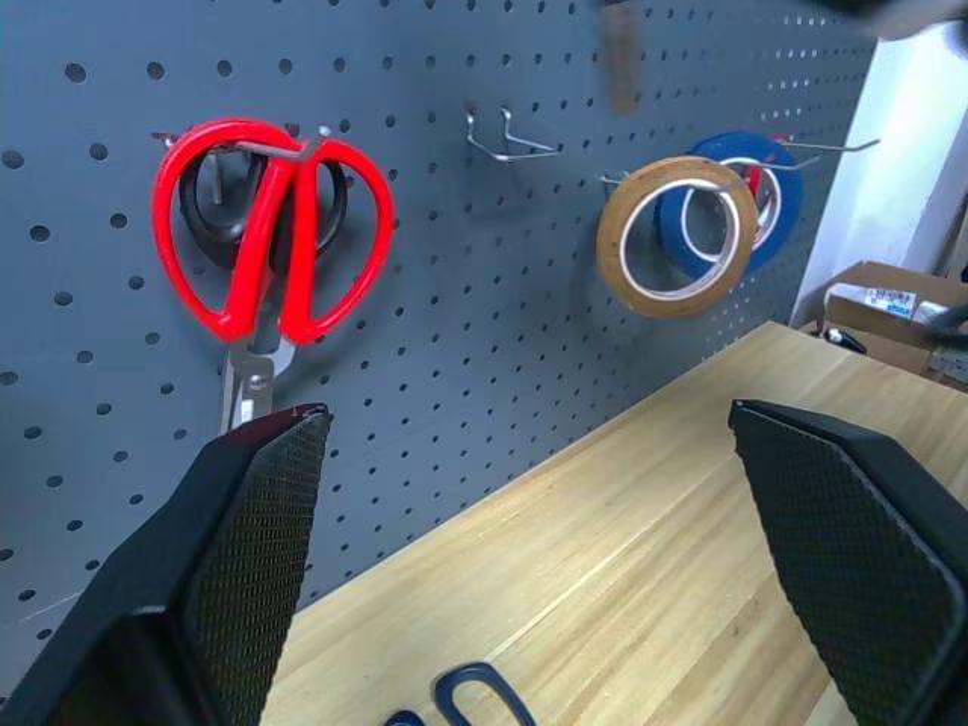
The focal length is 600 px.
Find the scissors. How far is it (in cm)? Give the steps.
Location: (277, 235)
Edges: (174, 288), (392, 212)
Apparent size = sqrt((392 - 174)^2 + (288 - 212)^2) = 231 px
Real size: about 8.4 cm
Depth = focal length * real size / apparent size = 600 * 8.4 / 231 = 21.8 cm
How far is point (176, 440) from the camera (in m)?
0.246
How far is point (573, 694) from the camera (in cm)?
30.1
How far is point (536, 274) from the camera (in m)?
0.355
